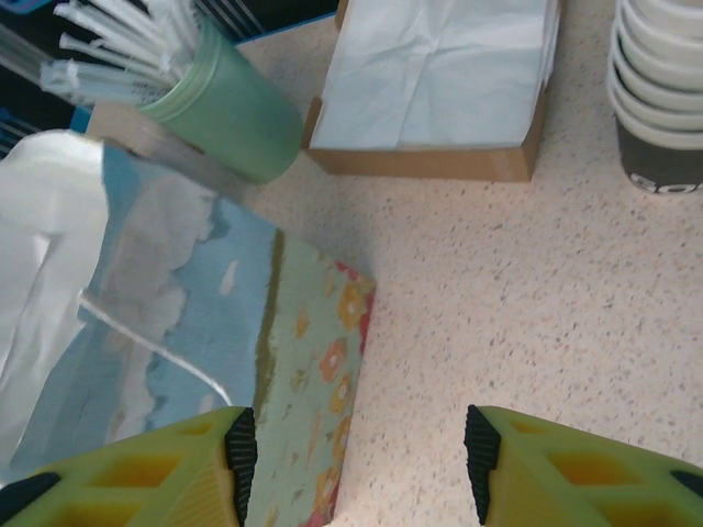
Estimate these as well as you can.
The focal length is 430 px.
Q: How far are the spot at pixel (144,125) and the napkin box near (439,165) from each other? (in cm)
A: 51.0 cm
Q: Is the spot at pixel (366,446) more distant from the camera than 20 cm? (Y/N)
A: Y
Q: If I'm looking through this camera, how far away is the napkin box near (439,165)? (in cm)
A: 36.9 cm
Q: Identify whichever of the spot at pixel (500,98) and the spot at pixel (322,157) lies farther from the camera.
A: the spot at pixel (322,157)
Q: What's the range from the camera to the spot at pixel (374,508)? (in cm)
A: 34.6 cm
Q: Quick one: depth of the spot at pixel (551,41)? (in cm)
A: 34.6 cm
